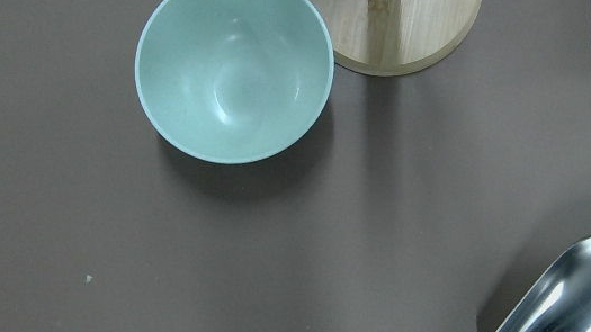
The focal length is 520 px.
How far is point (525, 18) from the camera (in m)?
0.410
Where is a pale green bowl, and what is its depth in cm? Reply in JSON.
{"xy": [234, 64], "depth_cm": 40.0}
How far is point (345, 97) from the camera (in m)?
0.406
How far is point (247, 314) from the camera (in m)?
0.390
